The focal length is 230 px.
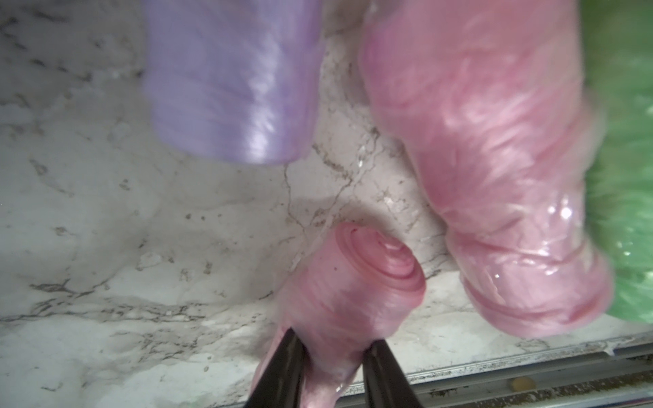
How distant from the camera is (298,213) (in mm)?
84

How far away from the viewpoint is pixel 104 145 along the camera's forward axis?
7.1 centimetres

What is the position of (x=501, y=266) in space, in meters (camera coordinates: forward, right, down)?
(0.059, 0.044, 0.014)

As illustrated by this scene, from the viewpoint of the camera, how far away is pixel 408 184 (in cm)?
8.1

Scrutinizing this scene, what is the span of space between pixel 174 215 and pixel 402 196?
8.2 cm

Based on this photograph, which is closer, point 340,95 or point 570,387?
point 340,95

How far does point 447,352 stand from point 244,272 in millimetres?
114

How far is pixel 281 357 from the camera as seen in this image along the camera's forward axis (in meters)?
0.074

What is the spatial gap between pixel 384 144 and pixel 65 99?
9.4cm

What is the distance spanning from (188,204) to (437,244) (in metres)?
0.095

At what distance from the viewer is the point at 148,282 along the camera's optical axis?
0.308ft

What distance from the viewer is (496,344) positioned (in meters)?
0.124

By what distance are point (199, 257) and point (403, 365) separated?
11.8 centimetres

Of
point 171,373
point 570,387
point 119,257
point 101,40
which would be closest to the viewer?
point 101,40

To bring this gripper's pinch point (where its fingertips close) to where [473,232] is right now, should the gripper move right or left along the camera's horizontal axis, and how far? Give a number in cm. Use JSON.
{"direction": "right", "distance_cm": 3.7}

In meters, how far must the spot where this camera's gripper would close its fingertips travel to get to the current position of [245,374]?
0.062

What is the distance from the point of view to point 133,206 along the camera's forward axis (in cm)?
8.0

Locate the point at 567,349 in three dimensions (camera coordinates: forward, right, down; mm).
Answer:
(130, 135, 75)

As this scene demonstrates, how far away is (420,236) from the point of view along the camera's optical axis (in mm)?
91

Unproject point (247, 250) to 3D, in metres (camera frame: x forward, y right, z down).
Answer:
(0.090, -0.032, 0.016)

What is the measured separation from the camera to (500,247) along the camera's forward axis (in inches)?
2.29

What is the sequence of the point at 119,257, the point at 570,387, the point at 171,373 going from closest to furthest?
the point at 119,257
the point at 171,373
the point at 570,387

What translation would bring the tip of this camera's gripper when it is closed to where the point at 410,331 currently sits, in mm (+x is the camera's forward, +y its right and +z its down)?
(20, 41, 8)

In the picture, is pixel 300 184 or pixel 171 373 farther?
pixel 171 373

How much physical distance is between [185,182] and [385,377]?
0.275 ft

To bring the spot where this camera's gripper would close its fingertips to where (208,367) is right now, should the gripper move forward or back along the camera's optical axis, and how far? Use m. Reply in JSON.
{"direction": "forward", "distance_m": 0.024}
